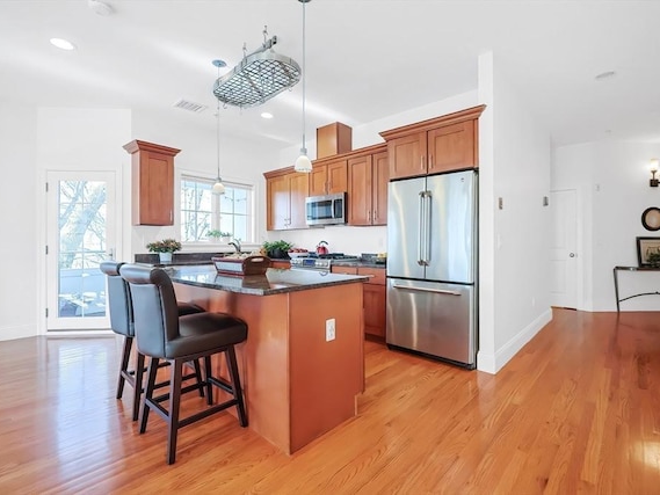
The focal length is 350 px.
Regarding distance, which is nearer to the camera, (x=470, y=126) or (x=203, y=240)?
(x=470, y=126)

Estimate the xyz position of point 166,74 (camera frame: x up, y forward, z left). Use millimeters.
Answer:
(1774, 3678, 1671)

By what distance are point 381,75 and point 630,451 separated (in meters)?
3.57

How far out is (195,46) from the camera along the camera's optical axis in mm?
3125

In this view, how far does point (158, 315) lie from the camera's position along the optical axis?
1.95 meters

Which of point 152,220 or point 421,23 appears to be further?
point 152,220

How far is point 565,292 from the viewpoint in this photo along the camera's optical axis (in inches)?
234

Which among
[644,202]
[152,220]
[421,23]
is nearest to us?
[421,23]

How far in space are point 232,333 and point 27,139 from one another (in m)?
4.45

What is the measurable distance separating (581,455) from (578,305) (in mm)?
4795

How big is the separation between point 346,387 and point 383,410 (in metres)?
0.37

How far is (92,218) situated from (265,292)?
4127 mm

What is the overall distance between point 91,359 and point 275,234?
3.35 m

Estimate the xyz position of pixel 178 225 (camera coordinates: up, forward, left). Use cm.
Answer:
(31, 509, 215)

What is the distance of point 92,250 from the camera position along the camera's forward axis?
475 cm

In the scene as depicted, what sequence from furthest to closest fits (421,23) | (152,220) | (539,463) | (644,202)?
(644,202) > (152,220) > (421,23) > (539,463)

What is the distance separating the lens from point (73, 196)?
4737mm

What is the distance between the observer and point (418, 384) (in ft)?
9.49

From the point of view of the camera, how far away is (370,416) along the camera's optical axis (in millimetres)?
2369

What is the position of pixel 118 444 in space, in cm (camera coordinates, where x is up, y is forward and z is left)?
(-115, 211, 123)

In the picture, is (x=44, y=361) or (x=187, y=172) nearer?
(x=44, y=361)

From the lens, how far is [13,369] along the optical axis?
3.39m

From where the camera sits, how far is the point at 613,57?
3.10 meters
